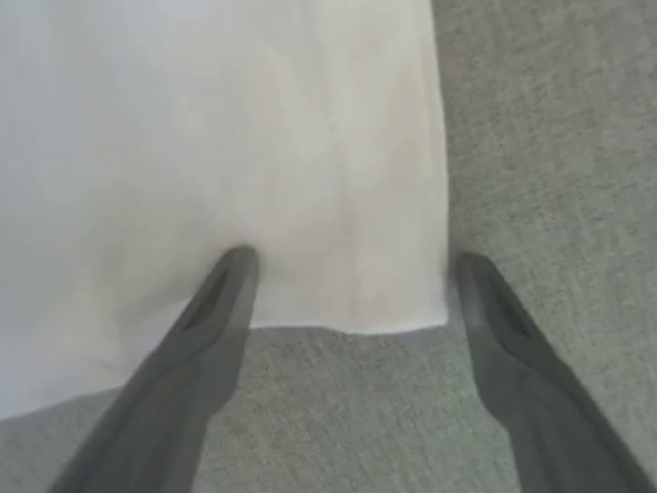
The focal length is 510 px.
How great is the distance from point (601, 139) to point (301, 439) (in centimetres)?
9.3

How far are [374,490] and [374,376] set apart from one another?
3.1 centimetres

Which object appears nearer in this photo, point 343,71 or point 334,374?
point 343,71

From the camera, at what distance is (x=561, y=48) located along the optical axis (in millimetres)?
86

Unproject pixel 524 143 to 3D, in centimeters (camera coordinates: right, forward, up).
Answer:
(3.7, 9.3, 1.9)

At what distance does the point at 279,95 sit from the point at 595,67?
0.06m

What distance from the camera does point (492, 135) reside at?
94 mm

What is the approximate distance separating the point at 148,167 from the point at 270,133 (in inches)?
1.01

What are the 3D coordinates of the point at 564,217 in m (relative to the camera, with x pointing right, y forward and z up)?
(0.045, 0.095, 0.006)

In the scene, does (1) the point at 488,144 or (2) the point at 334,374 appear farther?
(2) the point at 334,374

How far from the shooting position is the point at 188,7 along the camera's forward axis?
94 mm

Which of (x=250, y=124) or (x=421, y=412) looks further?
(x=421, y=412)

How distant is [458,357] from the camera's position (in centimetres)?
11.5

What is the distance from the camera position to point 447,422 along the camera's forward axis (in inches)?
4.71

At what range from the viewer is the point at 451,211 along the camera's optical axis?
0.327ft

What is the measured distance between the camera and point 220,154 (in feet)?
0.33

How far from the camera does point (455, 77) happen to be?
92mm

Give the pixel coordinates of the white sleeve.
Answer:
[142,106]
